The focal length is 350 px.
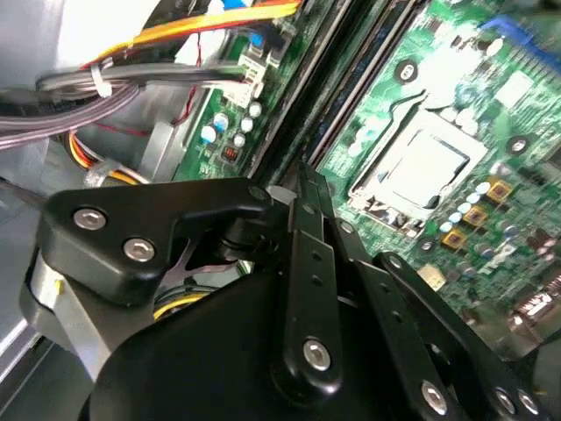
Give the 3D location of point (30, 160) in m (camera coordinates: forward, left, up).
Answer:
(0.151, 0.110, 0.021)

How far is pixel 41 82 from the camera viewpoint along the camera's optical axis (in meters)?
0.12

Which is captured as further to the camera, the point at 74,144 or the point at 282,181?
the point at 282,181

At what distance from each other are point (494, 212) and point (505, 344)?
0.08m

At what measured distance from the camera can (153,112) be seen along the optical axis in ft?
0.65

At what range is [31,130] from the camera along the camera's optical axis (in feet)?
0.42

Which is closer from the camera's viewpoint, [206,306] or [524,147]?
[206,306]

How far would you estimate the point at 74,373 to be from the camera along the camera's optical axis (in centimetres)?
20.0

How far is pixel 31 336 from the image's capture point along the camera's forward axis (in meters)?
0.15

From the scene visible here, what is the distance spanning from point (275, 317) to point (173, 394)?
0.03 meters

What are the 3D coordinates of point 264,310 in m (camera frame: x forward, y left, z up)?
(0.079, 0.003, -0.023)

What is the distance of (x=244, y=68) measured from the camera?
5.86 inches

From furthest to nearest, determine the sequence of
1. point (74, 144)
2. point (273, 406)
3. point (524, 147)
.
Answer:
point (524, 147), point (74, 144), point (273, 406)

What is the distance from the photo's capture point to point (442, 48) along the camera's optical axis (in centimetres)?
16.4

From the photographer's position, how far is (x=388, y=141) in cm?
18.5

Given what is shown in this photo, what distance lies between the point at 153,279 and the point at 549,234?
23.5cm

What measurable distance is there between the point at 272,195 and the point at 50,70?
0.15 metres

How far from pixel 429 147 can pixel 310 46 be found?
0.264 feet

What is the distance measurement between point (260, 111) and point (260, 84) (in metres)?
0.02

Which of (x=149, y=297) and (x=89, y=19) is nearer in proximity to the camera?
(x=149, y=297)

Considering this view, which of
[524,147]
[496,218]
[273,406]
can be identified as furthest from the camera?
[496,218]

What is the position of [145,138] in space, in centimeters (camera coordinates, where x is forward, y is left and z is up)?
(20.4, 7.9, 4.1)

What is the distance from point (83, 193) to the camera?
0.263 feet
